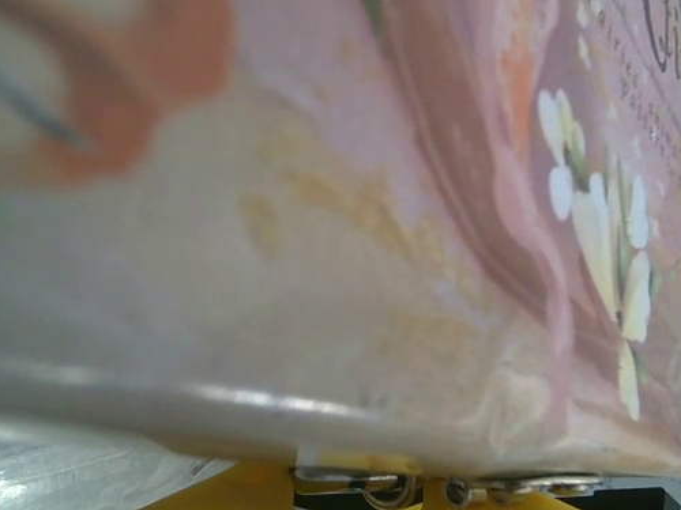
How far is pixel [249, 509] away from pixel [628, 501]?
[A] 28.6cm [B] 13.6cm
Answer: B
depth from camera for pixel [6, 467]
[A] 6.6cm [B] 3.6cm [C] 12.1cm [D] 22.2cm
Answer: C
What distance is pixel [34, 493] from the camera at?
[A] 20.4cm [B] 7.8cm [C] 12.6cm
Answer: C
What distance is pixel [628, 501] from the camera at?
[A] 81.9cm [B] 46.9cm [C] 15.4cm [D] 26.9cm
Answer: C
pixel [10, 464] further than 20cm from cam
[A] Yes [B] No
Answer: B
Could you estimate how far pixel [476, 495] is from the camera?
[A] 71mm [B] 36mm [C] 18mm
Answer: A
